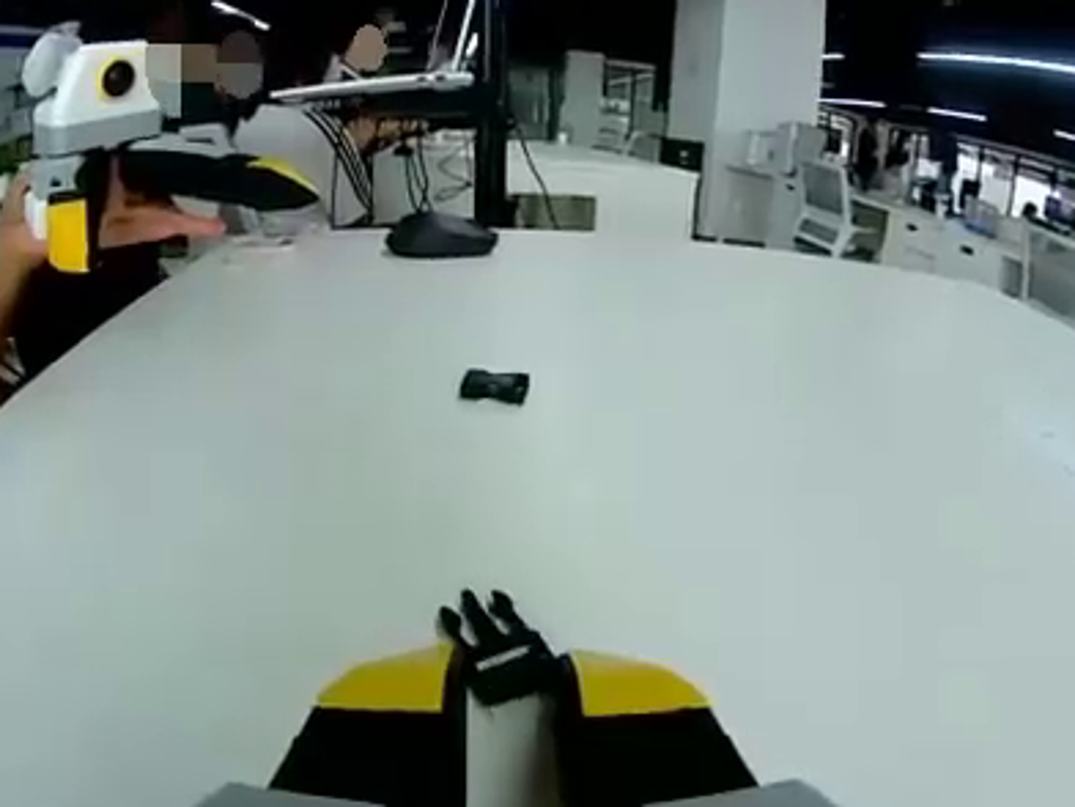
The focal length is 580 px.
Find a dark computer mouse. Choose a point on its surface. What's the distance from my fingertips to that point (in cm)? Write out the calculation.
Where the fingertips would meet: at (565, 641), depth ≈ 12.8 cm
Dark computer mouse: at (442, 234), depth ≈ 50.7 cm
Ahead = object depth - fingertip depth = 50.7 - 12.8 = 37.9 cm
Right of the fingertips ≈ -7.9 cm
Down from the fingertips ≈ -21.0 cm
Straight-line distance = √(ahead² + right² + down²) = √(37.9² + (-7.9)² + (-21.0)²) = 44.0 cm
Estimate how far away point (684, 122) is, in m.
4.563
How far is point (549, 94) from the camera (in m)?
5.005
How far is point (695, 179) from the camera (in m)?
2.056
